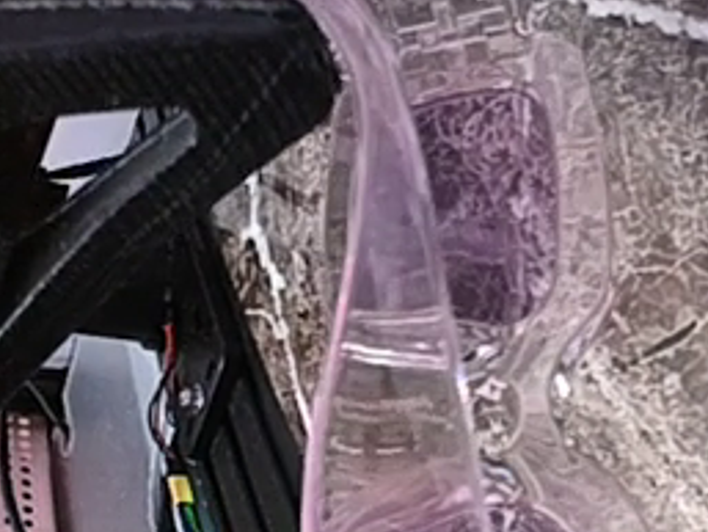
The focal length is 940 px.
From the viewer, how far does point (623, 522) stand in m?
0.198

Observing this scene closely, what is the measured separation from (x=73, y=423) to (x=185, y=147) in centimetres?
65.4

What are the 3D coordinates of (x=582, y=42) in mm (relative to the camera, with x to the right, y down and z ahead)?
(59, -58, 236)

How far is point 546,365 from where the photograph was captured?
0.230m

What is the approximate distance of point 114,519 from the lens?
0.568 m

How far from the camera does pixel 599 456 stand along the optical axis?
209mm

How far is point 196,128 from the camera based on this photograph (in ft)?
0.345

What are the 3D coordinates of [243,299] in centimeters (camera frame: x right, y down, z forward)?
(-4.9, 1.5, 42.2)

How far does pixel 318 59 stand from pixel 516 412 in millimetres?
154

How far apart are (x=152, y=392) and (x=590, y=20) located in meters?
0.357

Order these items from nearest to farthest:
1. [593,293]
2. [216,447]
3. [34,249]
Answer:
[34,249] → [593,293] → [216,447]

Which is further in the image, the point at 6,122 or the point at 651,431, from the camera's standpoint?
the point at 651,431

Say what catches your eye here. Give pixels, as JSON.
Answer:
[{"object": "sunglasses", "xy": [444, 428]}]

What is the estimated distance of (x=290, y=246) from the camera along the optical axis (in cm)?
38.0

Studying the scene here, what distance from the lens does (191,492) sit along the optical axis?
455 millimetres

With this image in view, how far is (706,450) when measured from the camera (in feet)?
0.593

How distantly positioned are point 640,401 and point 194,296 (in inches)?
11.35

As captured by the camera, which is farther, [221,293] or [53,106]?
[221,293]
